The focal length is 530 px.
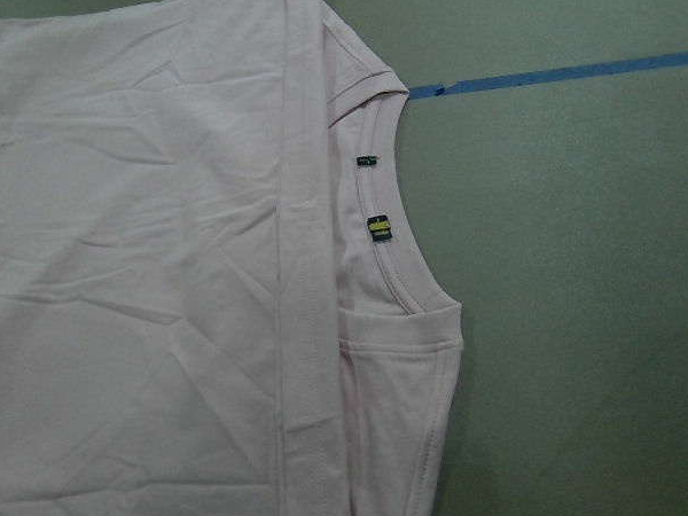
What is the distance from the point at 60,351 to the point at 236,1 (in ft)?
0.968

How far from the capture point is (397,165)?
327 mm

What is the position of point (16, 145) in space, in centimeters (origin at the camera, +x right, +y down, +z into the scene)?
(-24.5, -8.5, 39.7)

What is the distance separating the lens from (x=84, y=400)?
296mm

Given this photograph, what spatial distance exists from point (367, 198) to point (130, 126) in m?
0.191

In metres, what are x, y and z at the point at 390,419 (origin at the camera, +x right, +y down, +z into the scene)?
(0.023, 0.079, 0.261)

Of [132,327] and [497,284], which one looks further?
[132,327]

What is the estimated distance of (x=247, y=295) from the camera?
30.6 centimetres

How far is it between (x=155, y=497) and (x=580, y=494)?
20.1 cm

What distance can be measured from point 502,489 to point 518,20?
0.297 metres

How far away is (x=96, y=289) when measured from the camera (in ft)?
1.074

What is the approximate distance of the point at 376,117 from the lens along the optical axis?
0.345 metres

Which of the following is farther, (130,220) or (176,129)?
(176,129)

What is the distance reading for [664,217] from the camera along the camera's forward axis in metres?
0.280

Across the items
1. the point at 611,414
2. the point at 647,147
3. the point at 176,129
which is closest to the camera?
the point at 611,414

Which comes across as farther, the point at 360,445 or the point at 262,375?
the point at 262,375

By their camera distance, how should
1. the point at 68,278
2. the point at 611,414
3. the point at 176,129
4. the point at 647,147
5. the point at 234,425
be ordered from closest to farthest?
the point at 611,414 < the point at 234,425 < the point at 647,147 < the point at 68,278 < the point at 176,129

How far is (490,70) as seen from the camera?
13.60 inches

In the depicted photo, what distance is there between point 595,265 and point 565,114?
10.1cm

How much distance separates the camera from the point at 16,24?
1.521ft

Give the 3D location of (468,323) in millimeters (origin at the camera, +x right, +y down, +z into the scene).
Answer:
(65, 34, 276)

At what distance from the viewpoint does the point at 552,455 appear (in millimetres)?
242

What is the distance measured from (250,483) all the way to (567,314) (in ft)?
0.585
